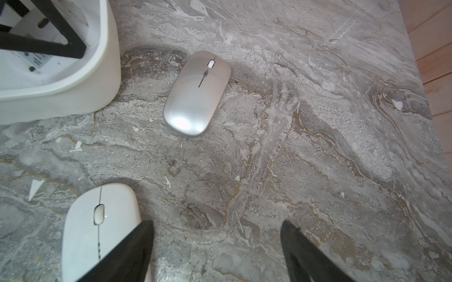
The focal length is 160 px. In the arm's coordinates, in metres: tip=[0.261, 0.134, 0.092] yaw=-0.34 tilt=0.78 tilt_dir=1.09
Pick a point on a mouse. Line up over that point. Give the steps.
Mouse: pixel (201, 81)
Where the gripper would land: (206, 212)
Error right in the picture ~ -0.012 m
Error up in the picture ~ 0.136 m
Picture right, in the arm's axes = (cos(yaw), sin(yaw)) = (cos(-0.34), sin(-0.34)) = (0.943, -0.333)
Picture up, in the arm's axes = (-sin(yaw), cos(yaw)) = (0.333, 0.943)
Move = error right * picture right + error up * picture up = -0.012 * (0.943, -0.333) + 0.136 * (0.333, 0.943) = (0.034, 0.132) m
Goal = tip + move = (0.261, 0.134) + (0.034, 0.132) = (0.295, 0.266) m
Length of the move = sqrt(0.034**2 + 0.132**2) = 0.136 m
Lined up to begin with (within 0.02 m)? 0.136 >= 0.02, so no
